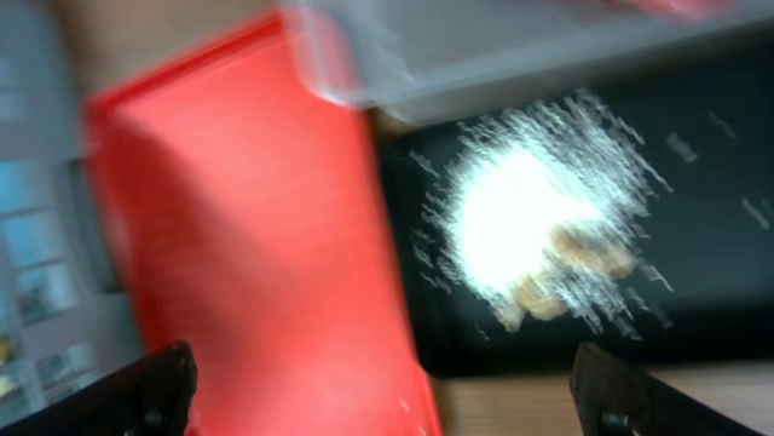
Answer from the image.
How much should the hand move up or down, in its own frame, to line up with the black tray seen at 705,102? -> 3.6 cm up
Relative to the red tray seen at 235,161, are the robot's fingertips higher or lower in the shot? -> Lower
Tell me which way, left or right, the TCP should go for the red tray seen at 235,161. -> Left
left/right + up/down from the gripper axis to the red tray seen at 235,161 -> 13.8 cm left / 3.2 cm down
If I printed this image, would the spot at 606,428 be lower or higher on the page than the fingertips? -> Lower
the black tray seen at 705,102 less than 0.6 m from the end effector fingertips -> Yep
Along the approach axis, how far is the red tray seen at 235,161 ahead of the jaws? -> 27.7 cm
